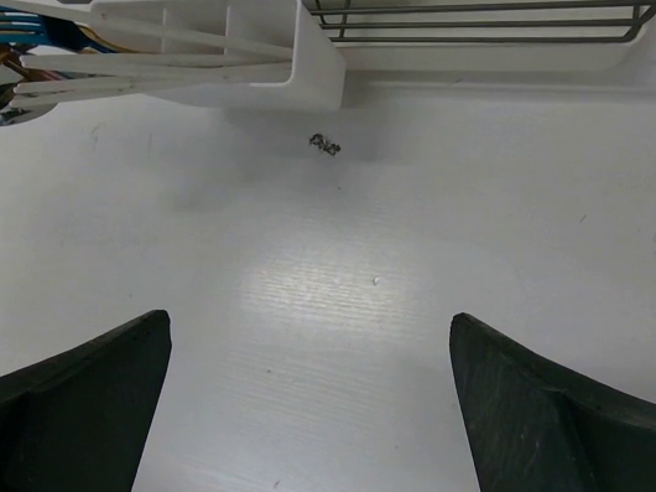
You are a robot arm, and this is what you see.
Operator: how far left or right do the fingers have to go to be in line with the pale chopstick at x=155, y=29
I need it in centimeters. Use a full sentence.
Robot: Relative to the jaws, the side-to-side position of the pale chopstick at x=155, y=29 is 10.3 cm to the left.
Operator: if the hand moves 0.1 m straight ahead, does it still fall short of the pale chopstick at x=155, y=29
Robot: Yep.
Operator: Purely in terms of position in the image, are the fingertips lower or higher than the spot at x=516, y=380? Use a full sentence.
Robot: The fingertips are higher in the image.
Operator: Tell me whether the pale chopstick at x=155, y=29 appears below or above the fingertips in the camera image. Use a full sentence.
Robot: In the camera image, the pale chopstick at x=155, y=29 is above the fingertips.
